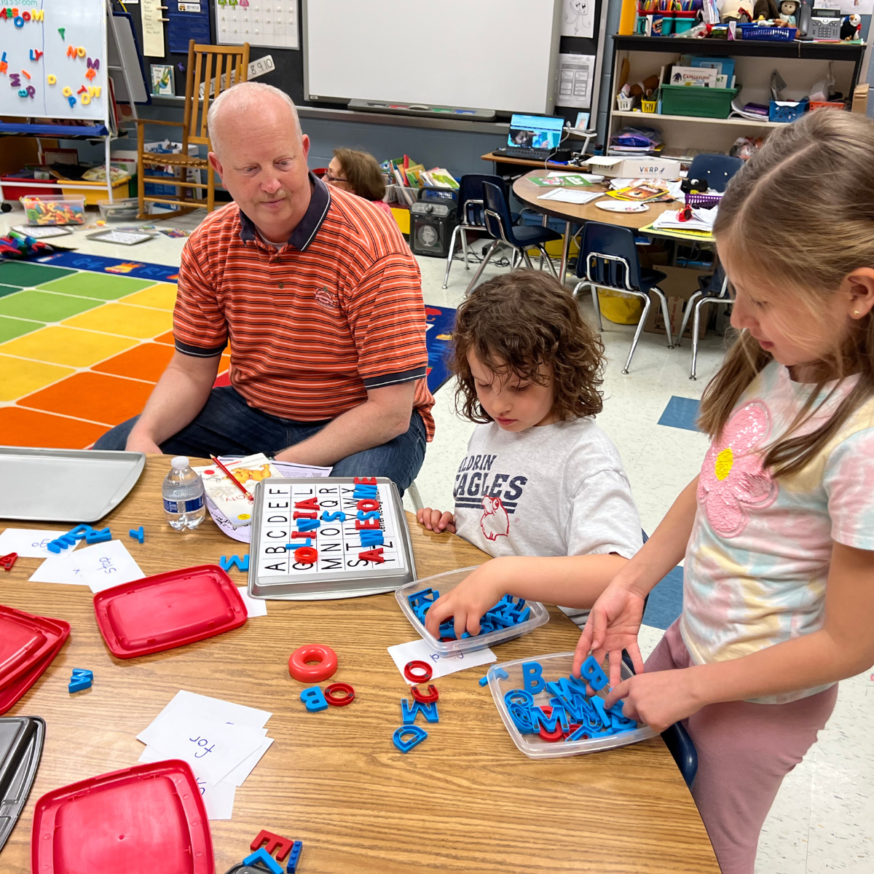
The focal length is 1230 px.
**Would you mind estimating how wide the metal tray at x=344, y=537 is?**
Around 0.25 m, I'd say.

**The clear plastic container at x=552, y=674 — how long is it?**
Around 0.22 m, longest side.

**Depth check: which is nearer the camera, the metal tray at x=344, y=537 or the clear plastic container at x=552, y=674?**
Going with the clear plastic container.

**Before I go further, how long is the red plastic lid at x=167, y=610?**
Around 0.22 m long.

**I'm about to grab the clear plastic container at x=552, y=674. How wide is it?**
Looks like 0.15 m.

